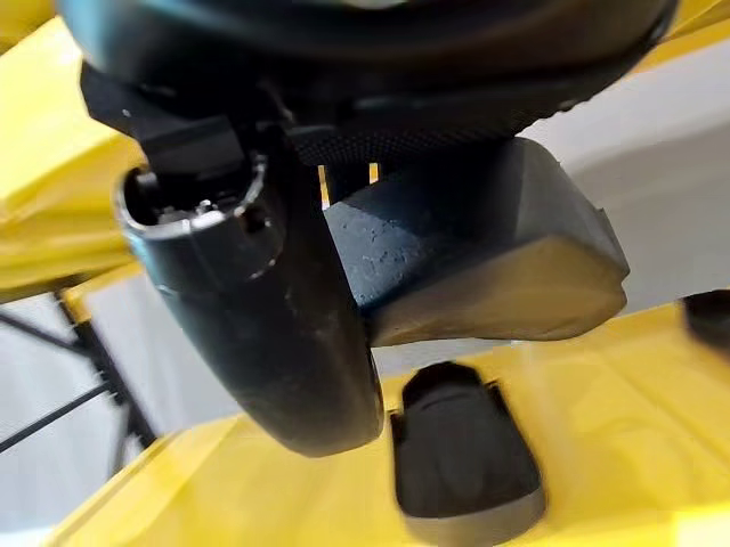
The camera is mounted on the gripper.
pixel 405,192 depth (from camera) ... 9.6 centimeters.
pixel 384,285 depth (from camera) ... 8.4 centimeters.
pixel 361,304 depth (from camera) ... 8.1 centimeters.
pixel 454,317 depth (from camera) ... 8.5 centimeters.
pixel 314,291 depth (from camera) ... 6.3 centimeters.
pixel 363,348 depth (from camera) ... 7.8 centimeters.
